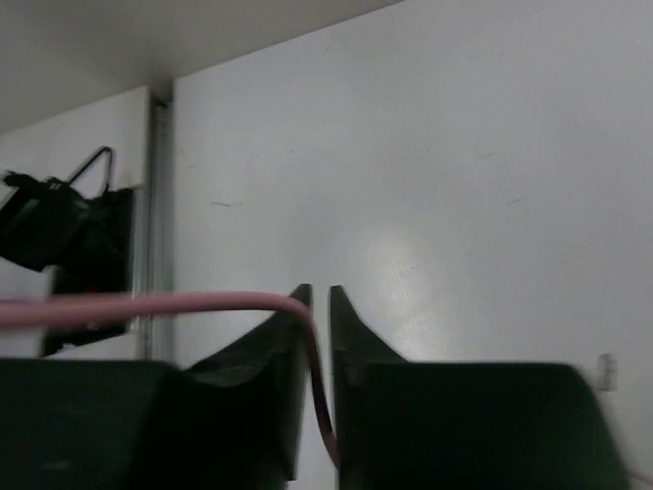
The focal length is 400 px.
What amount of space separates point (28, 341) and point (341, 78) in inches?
19.93

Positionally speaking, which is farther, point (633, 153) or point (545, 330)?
point (633, 153)

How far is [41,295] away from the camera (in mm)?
490

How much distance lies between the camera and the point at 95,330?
0.446 m

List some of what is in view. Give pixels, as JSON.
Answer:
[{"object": "thin pink cord", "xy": [154, 304]}]

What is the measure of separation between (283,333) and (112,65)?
0.642 metres

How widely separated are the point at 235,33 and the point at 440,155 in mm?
359

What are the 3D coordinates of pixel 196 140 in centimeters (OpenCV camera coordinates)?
(-19.3, -14.1, 55.2)

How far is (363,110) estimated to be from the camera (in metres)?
0.503

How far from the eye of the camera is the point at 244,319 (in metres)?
0.415

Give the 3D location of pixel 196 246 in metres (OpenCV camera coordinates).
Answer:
(-0.164, 0.005, 0.472)

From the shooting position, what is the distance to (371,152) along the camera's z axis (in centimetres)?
47.1

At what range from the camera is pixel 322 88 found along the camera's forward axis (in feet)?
1.765

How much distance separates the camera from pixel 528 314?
35.2 cm

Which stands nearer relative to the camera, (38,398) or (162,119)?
(38,398)

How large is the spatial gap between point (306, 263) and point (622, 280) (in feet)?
0.963

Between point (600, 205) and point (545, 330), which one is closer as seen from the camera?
point (545, 330)

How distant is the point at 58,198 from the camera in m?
0.374
